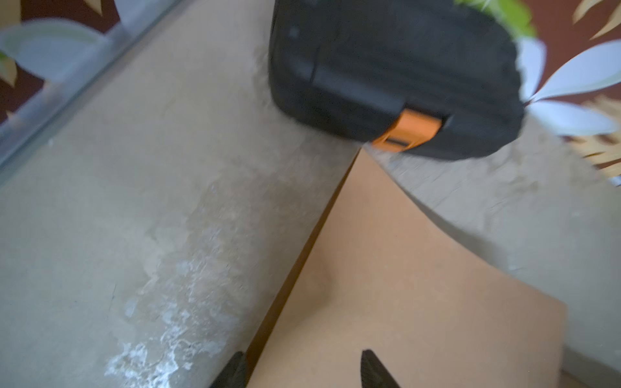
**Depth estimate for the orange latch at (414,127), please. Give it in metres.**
0.176 metres

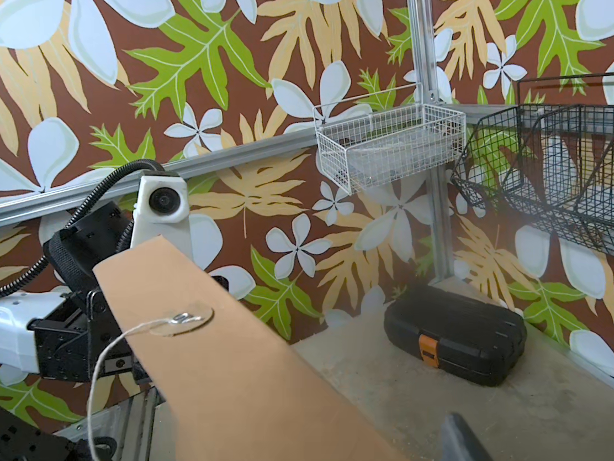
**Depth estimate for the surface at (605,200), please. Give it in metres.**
0.485 metres

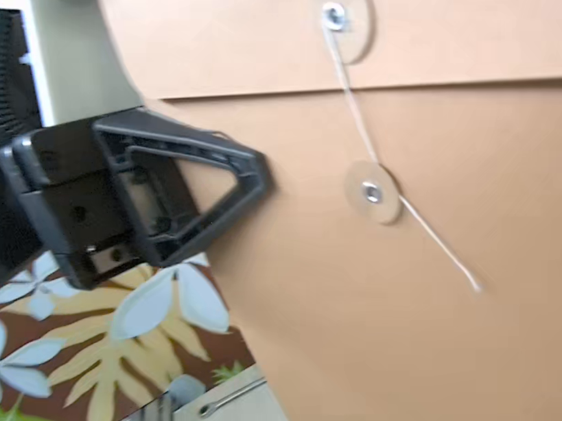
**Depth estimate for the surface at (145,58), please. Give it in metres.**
0.222 metres

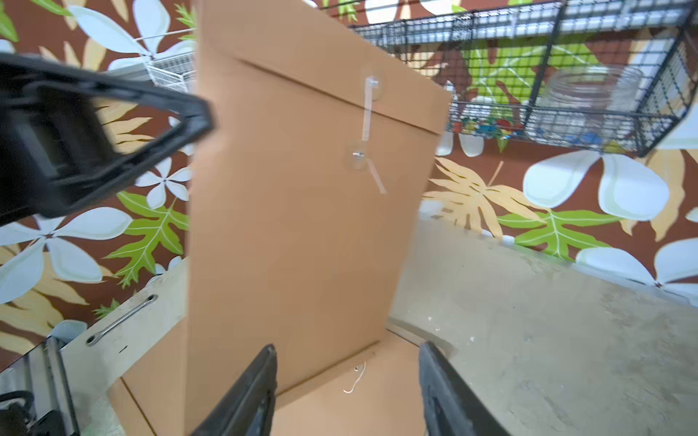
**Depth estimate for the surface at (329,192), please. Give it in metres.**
0.207 metres

